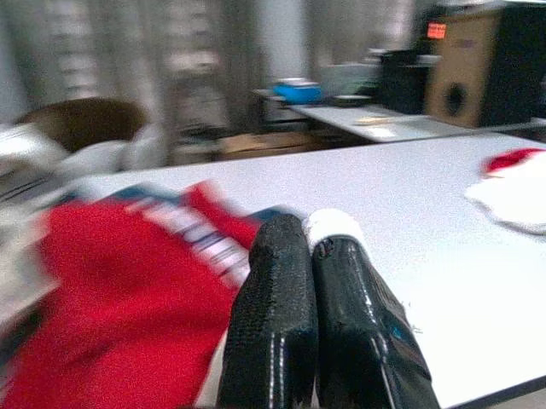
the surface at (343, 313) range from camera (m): 0.061
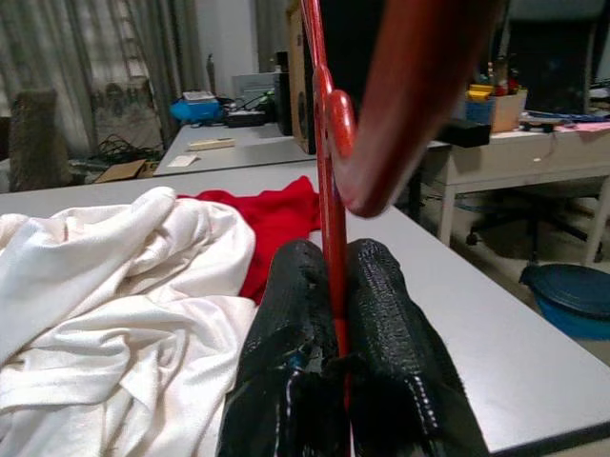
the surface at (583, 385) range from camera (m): 0.259
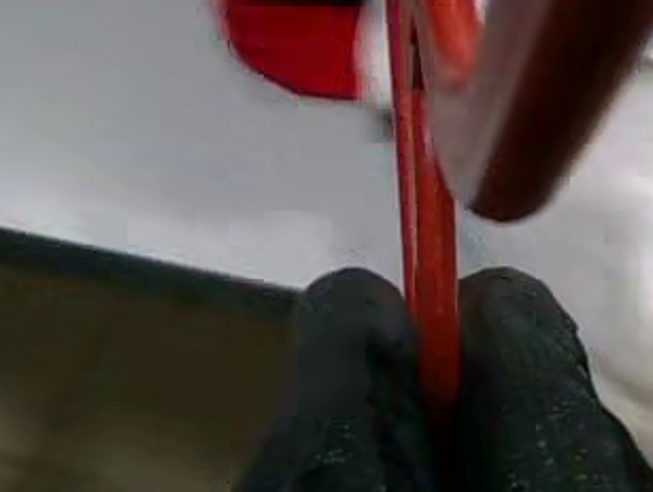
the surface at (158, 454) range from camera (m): 0.945
